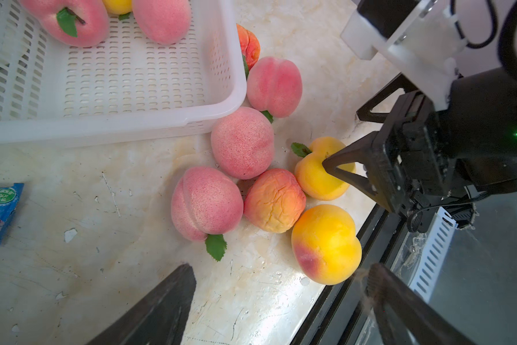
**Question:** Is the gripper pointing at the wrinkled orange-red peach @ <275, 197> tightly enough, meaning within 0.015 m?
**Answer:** Nope.

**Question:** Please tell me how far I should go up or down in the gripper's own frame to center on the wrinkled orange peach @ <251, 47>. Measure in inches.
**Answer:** Move 4.2 in up.

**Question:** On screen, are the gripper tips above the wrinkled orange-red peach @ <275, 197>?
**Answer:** Nope.

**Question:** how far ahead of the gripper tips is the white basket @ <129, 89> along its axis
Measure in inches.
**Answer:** Something like 8.8 in.

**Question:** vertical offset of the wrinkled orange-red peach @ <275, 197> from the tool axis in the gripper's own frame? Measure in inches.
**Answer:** It's 1.4 in down in the gripper's frame.

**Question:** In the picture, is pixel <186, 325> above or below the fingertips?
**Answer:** In the picture, pixel <186, 325> is below the fingertips.

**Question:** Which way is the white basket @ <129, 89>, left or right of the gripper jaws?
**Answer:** Easy: left.

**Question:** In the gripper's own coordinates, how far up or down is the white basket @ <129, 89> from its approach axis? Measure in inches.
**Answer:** Shift 2.2 in up.

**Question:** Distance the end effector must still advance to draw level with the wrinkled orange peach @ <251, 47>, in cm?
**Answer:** It's 26.9 cm.

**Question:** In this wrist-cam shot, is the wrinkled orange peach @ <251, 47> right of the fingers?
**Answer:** Nope.

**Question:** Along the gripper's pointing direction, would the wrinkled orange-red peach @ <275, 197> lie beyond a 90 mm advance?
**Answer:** Yep.

